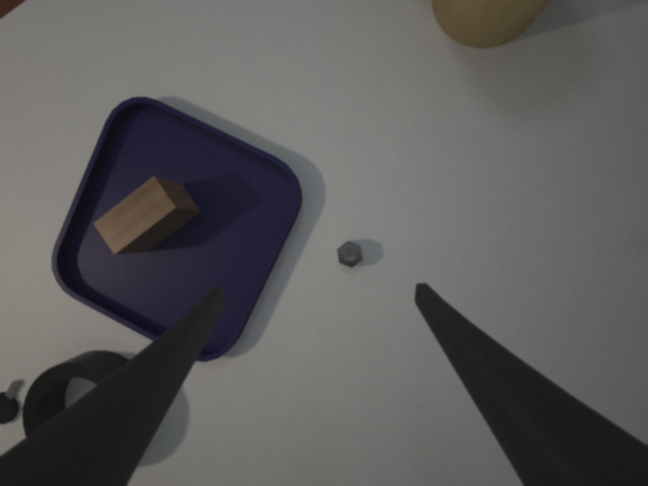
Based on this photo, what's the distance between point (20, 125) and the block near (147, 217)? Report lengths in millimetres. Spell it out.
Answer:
One hundred seventy-seven millimetres.
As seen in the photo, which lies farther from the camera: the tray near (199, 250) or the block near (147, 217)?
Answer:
The tray.
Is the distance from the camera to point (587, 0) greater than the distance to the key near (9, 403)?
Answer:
Nope.
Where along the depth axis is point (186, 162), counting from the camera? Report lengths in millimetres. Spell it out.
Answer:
Two hundred thirty-three millimetres.
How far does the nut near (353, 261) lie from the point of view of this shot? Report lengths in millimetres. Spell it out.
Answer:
Two hundred seventeen millimetres.
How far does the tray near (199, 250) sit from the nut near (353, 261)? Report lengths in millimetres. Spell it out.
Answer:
One hundred thirty-three millimetres.
